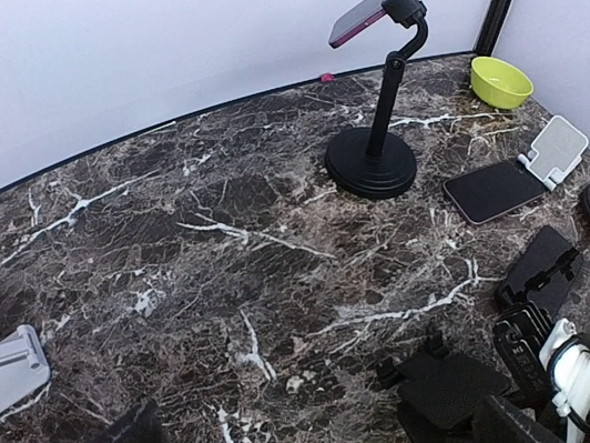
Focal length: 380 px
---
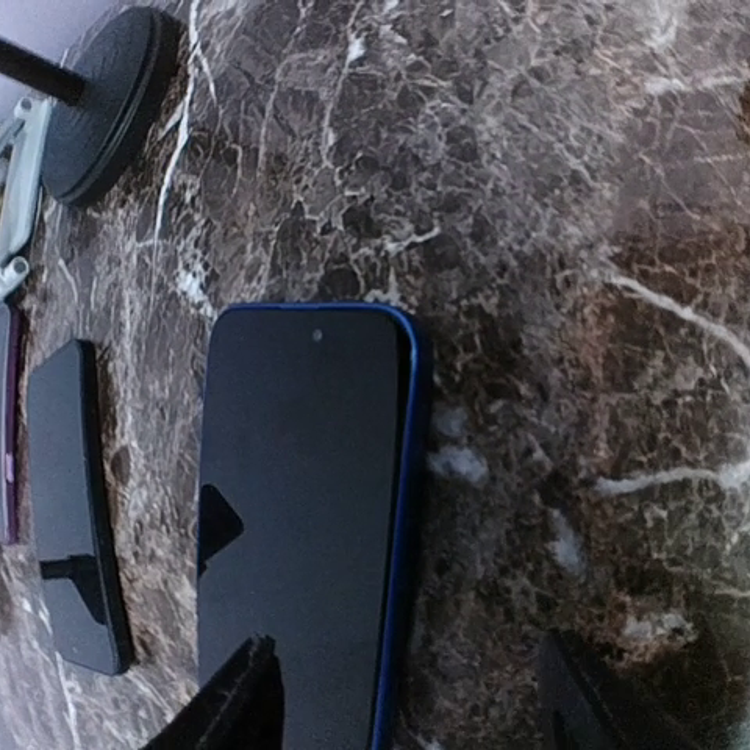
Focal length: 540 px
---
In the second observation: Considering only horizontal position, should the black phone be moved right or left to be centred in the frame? right
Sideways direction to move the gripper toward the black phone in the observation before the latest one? right
